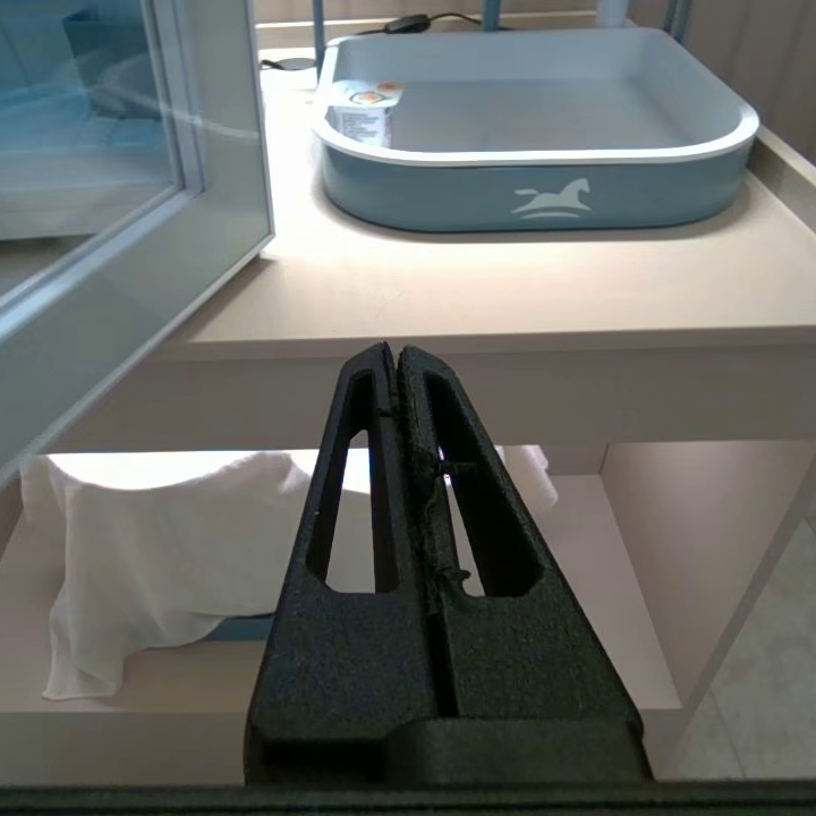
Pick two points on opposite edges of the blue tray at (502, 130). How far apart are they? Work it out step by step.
Real size ~ 32.6 cm
Edge pixels: (318, 136), (758, 123)
Size in pixels = sqrt((758 - 318)**2 + (136 - 123)**2) = 440 px
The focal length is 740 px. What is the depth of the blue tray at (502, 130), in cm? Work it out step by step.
Depth = focal length * real size / size in pixels = 740 * 32.6 / 440 = 54.8 cm
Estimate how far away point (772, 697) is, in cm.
119.4
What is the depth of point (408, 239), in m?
0.548
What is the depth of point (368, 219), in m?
0.568
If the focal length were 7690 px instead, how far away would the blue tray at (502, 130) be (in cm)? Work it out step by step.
Depth = focal length * real size / size in pixels = 7690 * 32.6 / 440 = 569.8 cm
